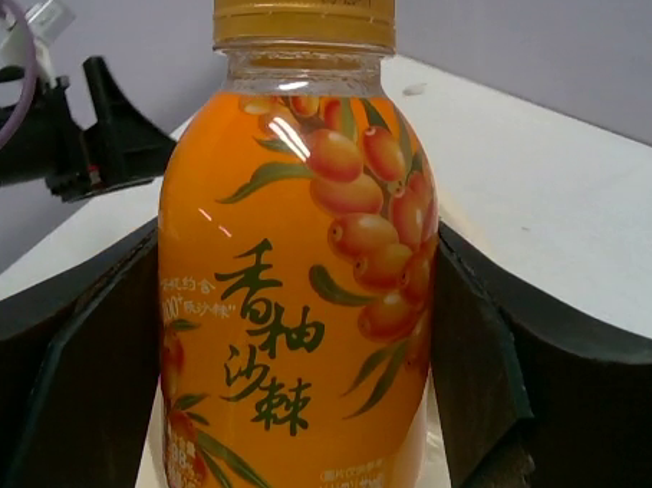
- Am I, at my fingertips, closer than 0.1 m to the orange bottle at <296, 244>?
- Yes.
